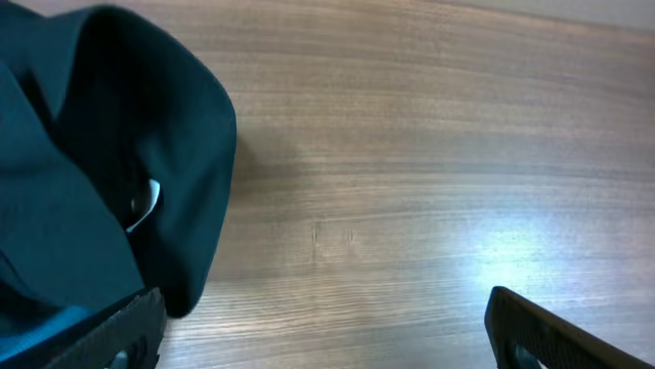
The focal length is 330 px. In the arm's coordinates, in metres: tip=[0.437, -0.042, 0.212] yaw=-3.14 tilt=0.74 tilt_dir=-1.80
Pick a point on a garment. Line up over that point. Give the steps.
Garment: at (119, 121)
Spot straight below the gripper: (276, 281)
Gap right in the image ≈ -0.098 m
Gap up in the image ≈ 0.086 m
Image right, in the arm's axes = (cos(yaw), sin(yaw)) = (cos(-3.14), sin(-3.14)) = (-1.000, -0.002)
Image up, in the arm's axes = (-sin(yaw), cos(yaw)) = (0.002, -1.000)
Move = gap right × image right + gap up × image up = -0.098 × (-1.000, -0.002) + 0.086 × (0.002, -1.000) = (0.098, -0.086) m
Target = tip + move = (0.437, -0.042) + (0.098, -0.086) = (0.535, -0.128) m
Length of the move = √(0.098² + (-0.086)²) = 0.130 m
Lined up already (within 0.02 m)? 0.130 ≥ 0.02, so no
